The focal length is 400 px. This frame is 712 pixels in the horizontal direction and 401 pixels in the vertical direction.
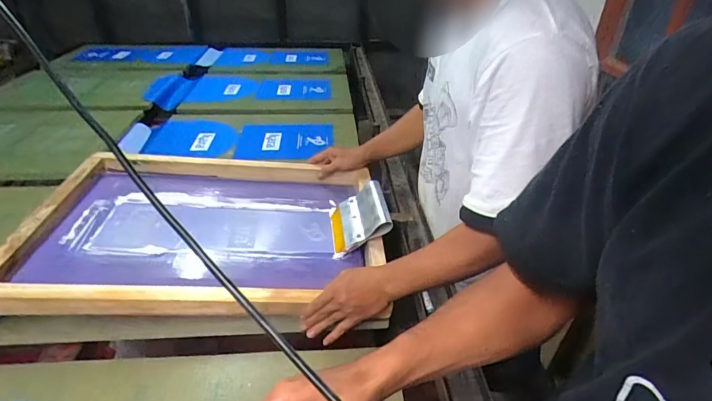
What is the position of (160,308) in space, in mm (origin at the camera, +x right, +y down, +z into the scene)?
(-303, 167, 628)

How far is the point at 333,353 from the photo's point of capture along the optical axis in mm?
636

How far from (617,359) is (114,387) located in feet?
2.044

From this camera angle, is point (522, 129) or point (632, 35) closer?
point (522, 129)

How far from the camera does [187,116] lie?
4.478ft

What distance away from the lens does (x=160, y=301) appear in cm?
62.2

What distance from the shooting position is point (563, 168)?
1.059ft

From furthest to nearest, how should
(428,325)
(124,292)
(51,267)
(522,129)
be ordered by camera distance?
(51,267) > (124,292) > (522,129) > (428,325)

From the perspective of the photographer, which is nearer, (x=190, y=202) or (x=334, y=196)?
(x=190, y=202)

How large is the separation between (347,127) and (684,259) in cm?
123.1

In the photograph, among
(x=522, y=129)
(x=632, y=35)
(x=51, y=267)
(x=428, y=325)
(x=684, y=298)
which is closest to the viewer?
(x=684, y=298)

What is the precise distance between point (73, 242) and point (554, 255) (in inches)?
31.08

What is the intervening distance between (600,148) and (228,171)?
840 millimetres

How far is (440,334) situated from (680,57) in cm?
28.3

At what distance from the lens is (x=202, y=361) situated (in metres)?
0.604

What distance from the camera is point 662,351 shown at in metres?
0.220

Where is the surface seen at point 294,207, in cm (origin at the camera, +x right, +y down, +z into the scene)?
(-13.9, 1.5, 91.5)

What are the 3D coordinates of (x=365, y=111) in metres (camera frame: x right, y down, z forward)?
(0.045, -0.421, 1.908)

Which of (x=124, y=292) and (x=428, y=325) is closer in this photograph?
(x=428, y=325)

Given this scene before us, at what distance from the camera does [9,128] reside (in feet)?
3.895

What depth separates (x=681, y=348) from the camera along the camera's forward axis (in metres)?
0.208

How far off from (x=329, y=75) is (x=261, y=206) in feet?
3.711

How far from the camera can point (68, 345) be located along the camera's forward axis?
674 millimetres
